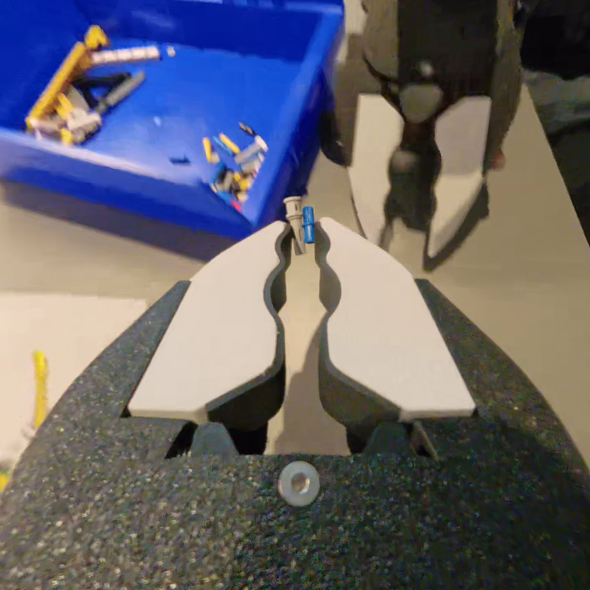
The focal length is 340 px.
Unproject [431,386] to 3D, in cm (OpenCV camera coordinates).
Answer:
(2.7, 1.7, 7.0)

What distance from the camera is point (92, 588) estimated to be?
0.152 feet

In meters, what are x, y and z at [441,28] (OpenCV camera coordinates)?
(0.074, -0.136, 0.156)

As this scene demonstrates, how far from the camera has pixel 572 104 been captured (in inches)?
45.34

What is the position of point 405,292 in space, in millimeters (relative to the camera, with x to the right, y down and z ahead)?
(29, -2, 90)

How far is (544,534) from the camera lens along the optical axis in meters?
0.049

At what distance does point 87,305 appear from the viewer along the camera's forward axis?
0.265m

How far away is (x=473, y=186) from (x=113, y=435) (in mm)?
200

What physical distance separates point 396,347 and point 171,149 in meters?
0.289

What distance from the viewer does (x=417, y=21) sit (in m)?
0.157

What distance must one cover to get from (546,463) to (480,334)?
27mm

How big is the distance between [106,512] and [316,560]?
29 mm

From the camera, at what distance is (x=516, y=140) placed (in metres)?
0.252

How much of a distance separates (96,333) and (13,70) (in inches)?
10.47

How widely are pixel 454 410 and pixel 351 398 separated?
19 millimetres

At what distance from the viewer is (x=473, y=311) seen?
227 mm

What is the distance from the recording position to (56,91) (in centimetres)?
31.1

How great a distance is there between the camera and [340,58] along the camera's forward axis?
0.297m
